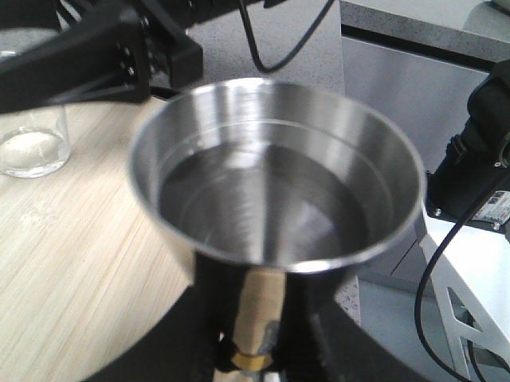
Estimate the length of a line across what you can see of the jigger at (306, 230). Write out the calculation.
Physical size ≈ 5.1 cm
Edge pixels: (159, 230), (405, 230)
Size in the image = 405 − 159 = 246 px
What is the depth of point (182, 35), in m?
0.197
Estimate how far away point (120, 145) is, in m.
0.285
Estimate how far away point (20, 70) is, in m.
0.172
